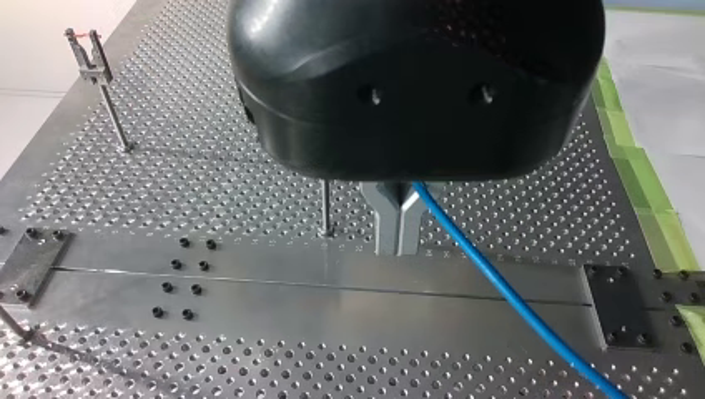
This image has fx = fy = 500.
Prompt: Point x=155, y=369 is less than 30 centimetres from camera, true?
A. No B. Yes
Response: A

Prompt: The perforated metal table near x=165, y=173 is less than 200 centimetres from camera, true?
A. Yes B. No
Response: A

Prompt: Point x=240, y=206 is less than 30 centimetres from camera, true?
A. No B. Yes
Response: A

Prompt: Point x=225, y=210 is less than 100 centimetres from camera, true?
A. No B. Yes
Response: B

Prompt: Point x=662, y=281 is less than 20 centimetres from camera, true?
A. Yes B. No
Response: B

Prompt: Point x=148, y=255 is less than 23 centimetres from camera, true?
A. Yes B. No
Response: B

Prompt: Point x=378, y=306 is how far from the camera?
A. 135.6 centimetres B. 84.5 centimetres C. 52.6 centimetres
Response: C

